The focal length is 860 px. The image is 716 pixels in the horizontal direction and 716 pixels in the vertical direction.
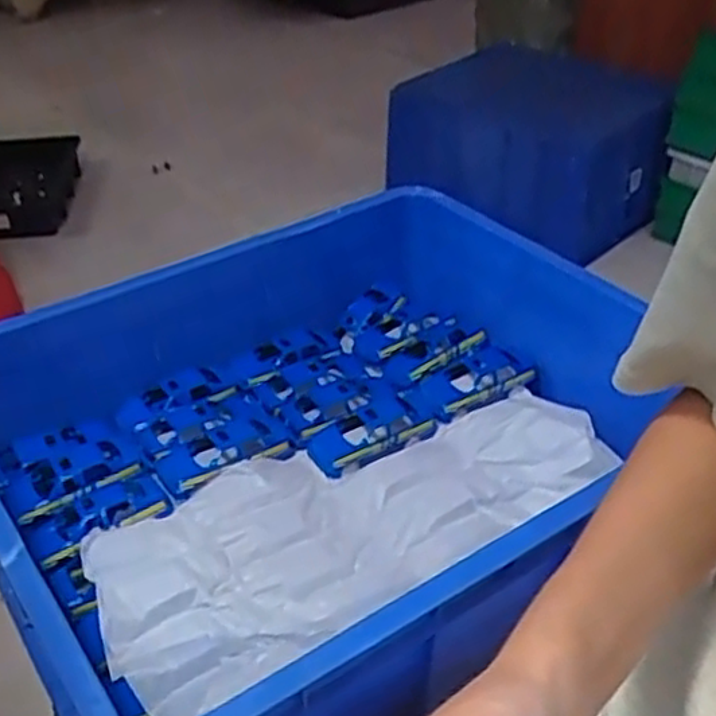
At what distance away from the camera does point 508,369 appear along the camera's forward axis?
0.911 m

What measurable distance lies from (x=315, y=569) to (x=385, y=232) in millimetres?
439

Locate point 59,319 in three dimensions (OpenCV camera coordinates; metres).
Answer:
(-0.282, -0.036, 0.808)

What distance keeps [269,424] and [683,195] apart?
61.59 inches

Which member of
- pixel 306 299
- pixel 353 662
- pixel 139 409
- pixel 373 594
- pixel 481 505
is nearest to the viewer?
pixel 353 662

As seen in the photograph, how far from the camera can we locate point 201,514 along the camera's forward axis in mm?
754

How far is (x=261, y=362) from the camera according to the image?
0.948 meters

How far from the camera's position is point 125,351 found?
862 mm

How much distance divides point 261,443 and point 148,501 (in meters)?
0.122

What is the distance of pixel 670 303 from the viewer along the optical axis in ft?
1.224

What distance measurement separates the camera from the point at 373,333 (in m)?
0.992

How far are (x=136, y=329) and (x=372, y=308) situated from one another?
283mm

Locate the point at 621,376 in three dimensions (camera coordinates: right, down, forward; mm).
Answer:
(128, 9, 422)

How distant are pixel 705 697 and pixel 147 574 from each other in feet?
1.475

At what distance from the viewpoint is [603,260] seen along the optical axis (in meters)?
2.203

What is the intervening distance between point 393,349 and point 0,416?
1.360 feet

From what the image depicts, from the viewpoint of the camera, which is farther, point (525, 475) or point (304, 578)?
point (525, 475)

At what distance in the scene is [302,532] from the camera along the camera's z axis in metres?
0.749

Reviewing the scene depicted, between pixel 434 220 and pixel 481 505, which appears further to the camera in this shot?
pixel 434 220

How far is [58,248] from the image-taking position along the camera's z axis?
213.2 centimetres

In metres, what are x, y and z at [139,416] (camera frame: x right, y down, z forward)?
(-0.222, 0.059, 0.864)

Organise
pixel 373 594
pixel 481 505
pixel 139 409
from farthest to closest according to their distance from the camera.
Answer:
pixel 139 409, pixel 481 505, pixel 373 594
